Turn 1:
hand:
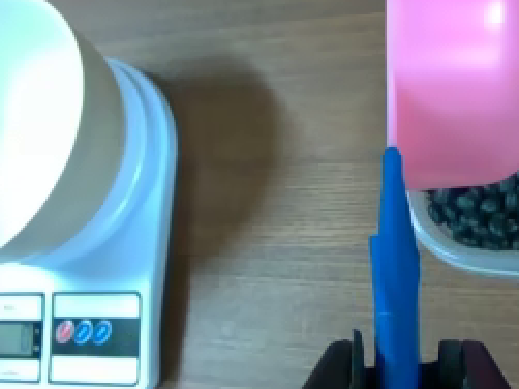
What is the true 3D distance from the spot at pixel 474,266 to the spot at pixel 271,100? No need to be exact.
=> 200 mm or so.
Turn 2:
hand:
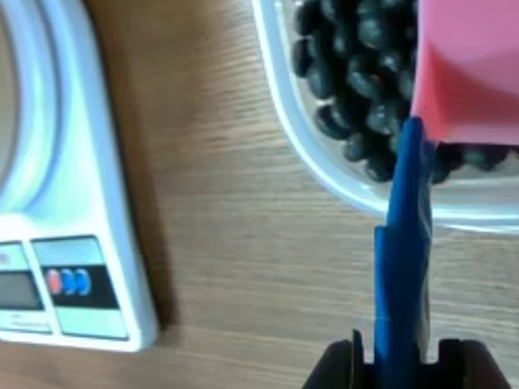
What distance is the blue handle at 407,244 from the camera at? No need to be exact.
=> It's 89 mm away.
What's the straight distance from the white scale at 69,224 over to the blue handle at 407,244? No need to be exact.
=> I get 292 mm.
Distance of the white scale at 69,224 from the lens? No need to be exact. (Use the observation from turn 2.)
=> About 359 mm.
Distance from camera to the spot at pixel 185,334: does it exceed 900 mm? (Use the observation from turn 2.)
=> no
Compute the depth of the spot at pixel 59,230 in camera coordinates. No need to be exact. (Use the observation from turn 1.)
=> Its depth is about 412 mm.
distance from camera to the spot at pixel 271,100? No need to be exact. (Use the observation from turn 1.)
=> Close to 447 mm.
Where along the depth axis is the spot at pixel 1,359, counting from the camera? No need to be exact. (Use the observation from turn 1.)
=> 485 mm from the camera.
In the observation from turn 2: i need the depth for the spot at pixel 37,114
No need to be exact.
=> The spot at pixel 37,114 sits about 334 mm away.
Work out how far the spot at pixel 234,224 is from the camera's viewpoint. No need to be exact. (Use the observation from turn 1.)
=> Somewhere near 442 mm.
